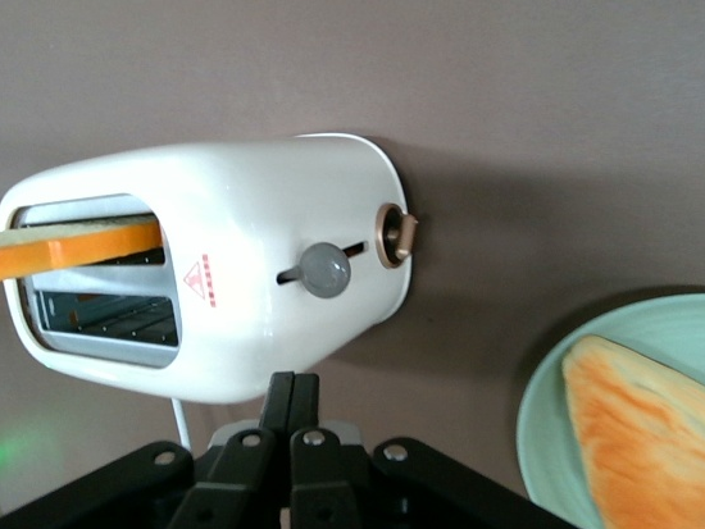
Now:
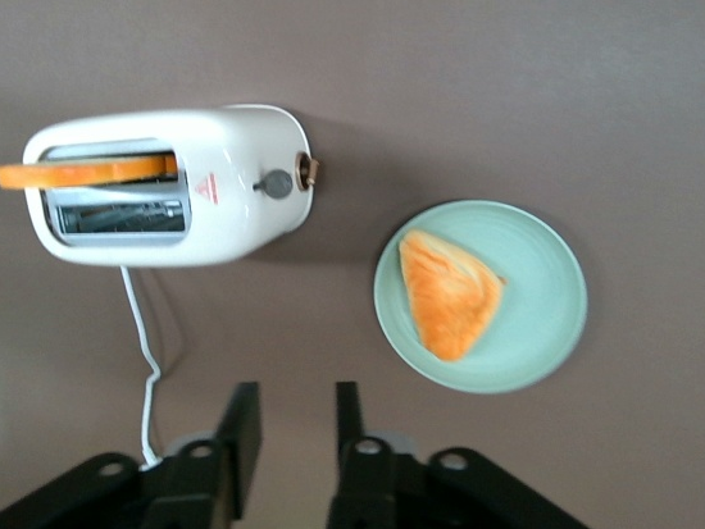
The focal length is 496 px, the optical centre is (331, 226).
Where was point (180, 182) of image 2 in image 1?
[167, 266]
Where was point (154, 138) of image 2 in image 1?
[127, 195]
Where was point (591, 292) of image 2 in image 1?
out of view
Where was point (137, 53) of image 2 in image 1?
[183, 76]
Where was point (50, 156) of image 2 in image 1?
[22, 221]
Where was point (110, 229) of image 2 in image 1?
[97, 328]
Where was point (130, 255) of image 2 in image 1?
[113, 372]
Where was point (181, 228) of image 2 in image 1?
[174, 339]
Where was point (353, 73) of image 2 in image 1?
[474, 72]
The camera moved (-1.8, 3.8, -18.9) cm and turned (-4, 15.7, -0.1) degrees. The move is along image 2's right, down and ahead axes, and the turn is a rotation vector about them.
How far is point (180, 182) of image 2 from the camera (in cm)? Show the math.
In image 1: (167, 266)
Lens distortion: small
Corrected for the turn = (167, 266) rotated by (4, -15.7, 0.1) degrees = (-3, 234)
Shift in x = -3 - 180 = -183 px
Pixels from centre = -3 - 331 = -334 px
Depth = (focal length * move right - pixels from centre * move ahead) / shift = (496 * (-1.8) - (-334) * (-18.9)) / (-183) = (-892.8 - 6312.6) / (-183) = -7205.4 / (-183) = 39.4 cm
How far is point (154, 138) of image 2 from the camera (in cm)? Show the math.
In image 1: (127, 195)
Lens distortion: small
Corrected for the turn = (127, 195) rotated by (4, -15.7, 0.1) degrees = (-60, 151)
Shift in x = -60 - 154 = -214 px
Pixels from centre = -60 - 331 = -391 px
Depth = (focal length * move right - pixels from centre * move ahead) / shift = (496 * (-1.8) - (-391) * (-18.9)) / (-214) = (-892.8 - 7389.9) / (-214) = -8282.7 / (-214) = 38.7 cm
